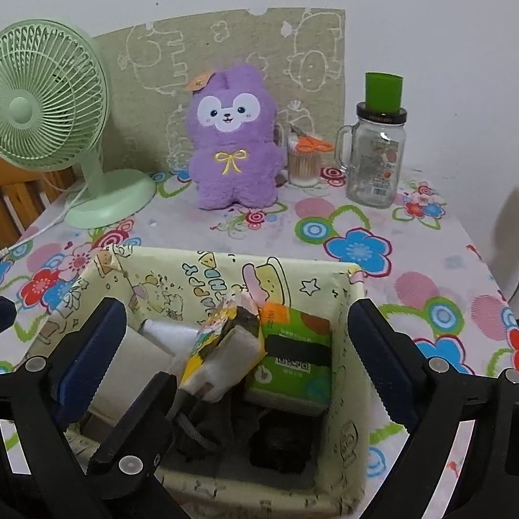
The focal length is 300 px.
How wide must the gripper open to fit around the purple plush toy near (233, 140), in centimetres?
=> 12.0
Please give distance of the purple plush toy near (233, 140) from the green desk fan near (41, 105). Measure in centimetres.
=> 25.4
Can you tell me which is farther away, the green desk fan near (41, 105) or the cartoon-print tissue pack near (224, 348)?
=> green desk fan
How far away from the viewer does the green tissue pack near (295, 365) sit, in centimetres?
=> 16.3
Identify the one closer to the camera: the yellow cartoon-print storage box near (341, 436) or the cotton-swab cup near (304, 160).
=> yellow cartoon-print storage box
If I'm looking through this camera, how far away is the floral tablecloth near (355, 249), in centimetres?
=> 33.5
